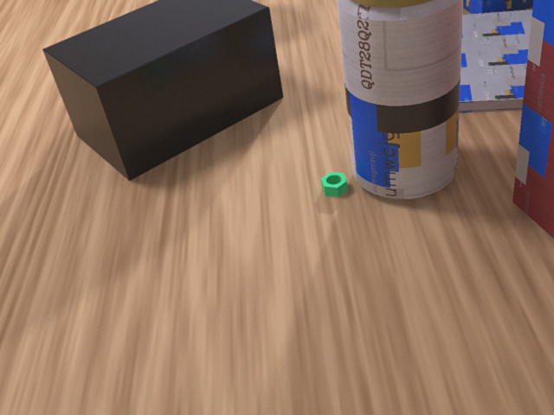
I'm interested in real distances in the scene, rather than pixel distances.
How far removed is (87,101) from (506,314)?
0.317 m

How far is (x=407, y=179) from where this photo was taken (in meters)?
0.423

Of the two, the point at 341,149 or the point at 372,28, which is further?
the point at 341,149

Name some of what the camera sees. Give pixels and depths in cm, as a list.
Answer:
- box [166, 78]: 48.3 cm

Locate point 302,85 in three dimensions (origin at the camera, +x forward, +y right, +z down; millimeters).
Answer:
(576, 22, -105)

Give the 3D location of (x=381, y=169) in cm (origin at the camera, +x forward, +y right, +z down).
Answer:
(42.4, 6.6, -2.4)

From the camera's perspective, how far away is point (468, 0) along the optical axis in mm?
629

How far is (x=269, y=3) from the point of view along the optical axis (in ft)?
2.362

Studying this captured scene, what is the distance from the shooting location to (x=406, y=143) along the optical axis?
0.406 m

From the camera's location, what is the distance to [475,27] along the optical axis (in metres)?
0.590

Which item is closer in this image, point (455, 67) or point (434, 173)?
point (455, 67)

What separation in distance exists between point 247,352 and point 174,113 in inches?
8.30

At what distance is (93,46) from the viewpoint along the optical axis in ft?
1.648

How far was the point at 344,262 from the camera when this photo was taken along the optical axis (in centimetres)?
40.6

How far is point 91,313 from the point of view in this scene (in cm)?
40.3

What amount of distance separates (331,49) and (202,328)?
1.090 feet

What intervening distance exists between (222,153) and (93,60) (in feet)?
0.377

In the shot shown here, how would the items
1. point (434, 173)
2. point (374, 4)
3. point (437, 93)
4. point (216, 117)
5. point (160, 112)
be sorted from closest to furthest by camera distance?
point (374, 4) < point (437, 93) < point (434, 173) < point (160, 112) < point (216, 117)
